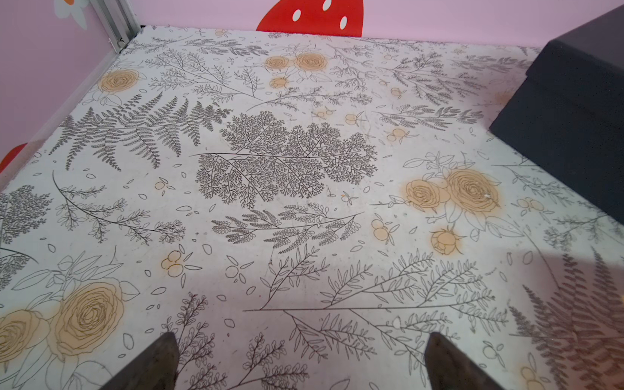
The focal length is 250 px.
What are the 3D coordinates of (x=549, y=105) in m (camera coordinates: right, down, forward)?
(0.185, -0.065, 0.205)

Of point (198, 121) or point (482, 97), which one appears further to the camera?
point (482, 97)

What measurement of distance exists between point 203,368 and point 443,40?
466mm

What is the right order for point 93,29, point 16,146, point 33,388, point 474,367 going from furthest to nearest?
point 93,29 > point 16,146 > point 33,388 > point 474,367

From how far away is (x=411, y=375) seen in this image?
13.7cm

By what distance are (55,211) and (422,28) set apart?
1.530ft

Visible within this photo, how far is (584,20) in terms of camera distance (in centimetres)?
36.4

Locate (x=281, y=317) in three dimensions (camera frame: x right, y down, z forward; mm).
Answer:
(-19, 69, 149)

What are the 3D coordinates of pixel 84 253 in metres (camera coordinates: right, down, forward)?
(-0.155, 0.037, 0.165)

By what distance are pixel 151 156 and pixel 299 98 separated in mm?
152

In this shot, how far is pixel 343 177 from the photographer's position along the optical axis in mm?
212

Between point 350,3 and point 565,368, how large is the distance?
1.341 feet

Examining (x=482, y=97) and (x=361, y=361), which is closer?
(x=361, y=361)

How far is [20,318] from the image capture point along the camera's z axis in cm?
14.1

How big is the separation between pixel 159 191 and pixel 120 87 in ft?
0.509

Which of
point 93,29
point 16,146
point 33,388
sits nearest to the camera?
point 33,388

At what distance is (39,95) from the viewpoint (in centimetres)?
25.9

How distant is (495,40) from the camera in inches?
15.12

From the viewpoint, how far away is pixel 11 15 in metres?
0.243

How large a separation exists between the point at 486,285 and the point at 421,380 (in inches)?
2.88

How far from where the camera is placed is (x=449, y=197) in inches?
8.08

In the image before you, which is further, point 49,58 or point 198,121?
point 49,58

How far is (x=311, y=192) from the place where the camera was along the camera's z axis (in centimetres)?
20.2
